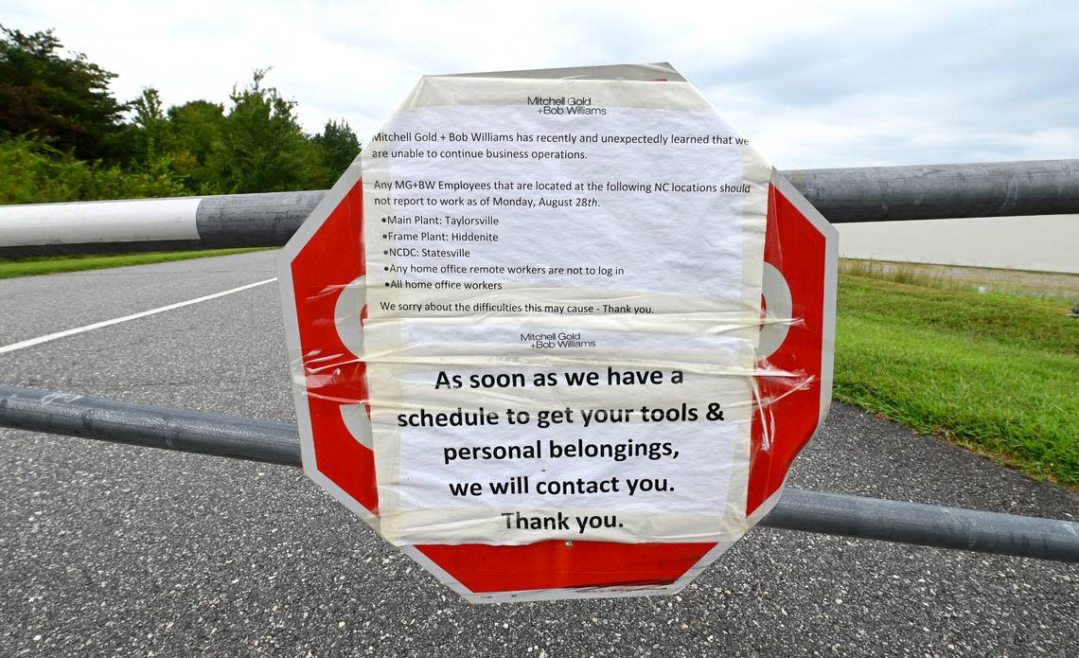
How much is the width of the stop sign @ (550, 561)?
Best guess: 22.6 in.
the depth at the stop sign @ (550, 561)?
About 29.4 in from the camera.
